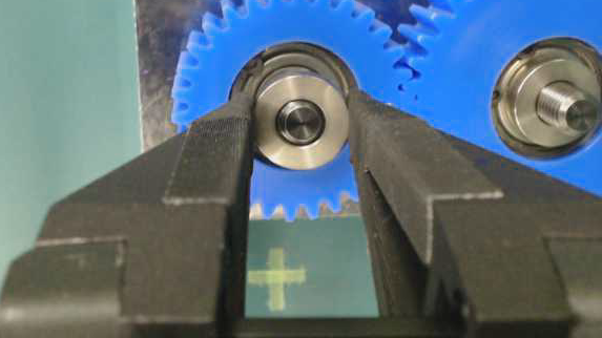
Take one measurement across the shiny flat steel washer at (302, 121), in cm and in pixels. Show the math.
True size ≈ 2.3 cm
Edges: (302, 74), (302, 169)
Size in the image = 169 - 74 = 95 px
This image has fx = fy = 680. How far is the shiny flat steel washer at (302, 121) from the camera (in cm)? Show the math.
Distance from the camera = focal length × true size / size in the image = 680 × 2.3 / 95 = 16.5 cm
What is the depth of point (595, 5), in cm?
17.7
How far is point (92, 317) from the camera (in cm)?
7.8
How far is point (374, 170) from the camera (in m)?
0.125
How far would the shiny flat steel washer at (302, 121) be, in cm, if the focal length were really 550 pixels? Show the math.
Distance from the camera = focal length × true size / size in the image = 550 × 2.3 / 95 = 13.3 cm
